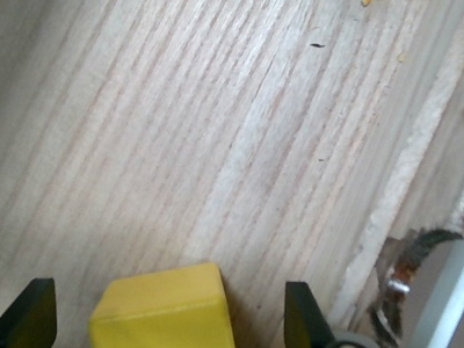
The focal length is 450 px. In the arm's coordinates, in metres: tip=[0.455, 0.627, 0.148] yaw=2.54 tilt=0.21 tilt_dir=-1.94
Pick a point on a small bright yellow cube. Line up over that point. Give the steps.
Small bright yellow cube: at (166, 341)
Going straight down, the gripper lands at: (175, 293)
Gap right in the picture ≈ -0.003 m
Gap up in the picture ≈ -0.015 m
Picture right, in the arm's axes = (cos(yaw), sin(yaw)) = (cos(2.54), sin(2.54)) = (-0.824, 0.566)
Picture up, in the arm's axes = (-sin(yaw), cos(yaw)) = (-0.566, -0.824)
Move = gap right * picture right + gap up * picture up = -0.003 * (-0.824, 0.566) + (-0.015) * (-0.566, -0.824) = (0.011, 0.011) m
Goal = tip + move = (0.455, 0.627) + (0.011, 0.011) = (0.466, 0.638) m
Length of the move = sqrt(0.011^2 + 0.011^2) = 0.016 m
Lined up before the move (within 0.02 m)? 0.016 < 0.02, so yes
